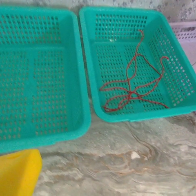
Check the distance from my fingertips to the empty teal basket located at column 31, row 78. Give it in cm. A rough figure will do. 41
